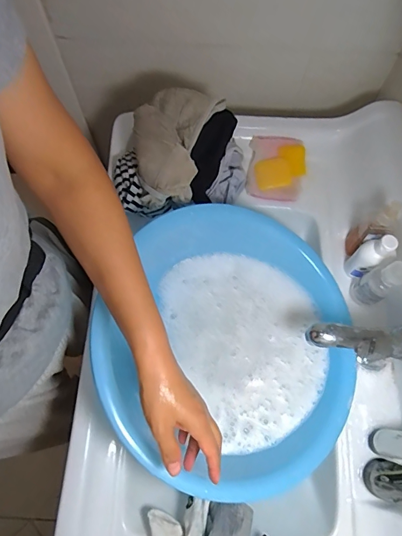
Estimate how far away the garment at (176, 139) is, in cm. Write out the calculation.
Opposite edges: (178, 88), (178, 202)
True span ≈ 17.3 cm
Apparent span = 202 - 88 = 114 px
Focal length ≈ 400 px
Distance = focal length * true span / apparent span = 400 * 17.3 / 114 = 60.7 cm
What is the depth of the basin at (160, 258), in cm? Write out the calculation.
Opposite edges: (225, 205), (225, 503)
True span ≈ 40.2 cm
Apparent span = 503 - 205 = 298 px
Distance = focal length * true span / apparent span = 400 * 40.2 / 298 = 54.0 cm
